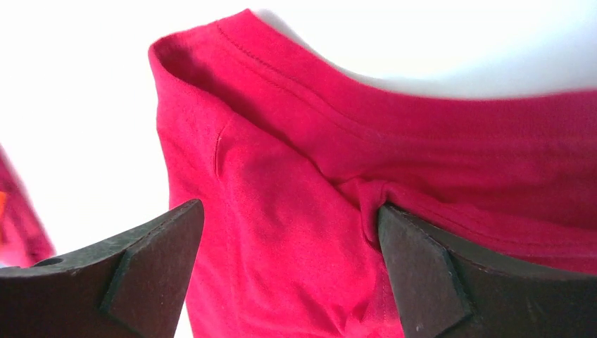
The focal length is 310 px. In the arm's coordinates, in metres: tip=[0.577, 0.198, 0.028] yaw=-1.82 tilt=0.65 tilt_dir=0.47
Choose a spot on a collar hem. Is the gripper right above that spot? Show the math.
Collar hem: pixel (296, 77)
Spot straight below the gripper: (290, 205)
Error right in the image ~ -0.001 m
Error up in the image ~ 0.060 m
Image right, in the arm's axes = (cos(yaw), sin(yaw)) = (cos(-1.82), sin(-1.82)) = (-0.247, -0.969)
Image up, in the arm's axes = (-sin(yaw), cos(yaw)) = (0.969, -0.247)
Move = error right * image right + error up * image up = -0.001 * (-0.247, -0.969) + 0.060 * (0.969, -0.247) = (0.058, -0.014) m
Goal = tip + move = (0.577, 0.198) + (0.058, -0.014) = (0.635, 0.184) m
Distance to move = sqrt(0.058**2 + (-0.014)**2) = 0.060 m
Lined up (within 0.02 m)? 0.060 >= 0.02, so no
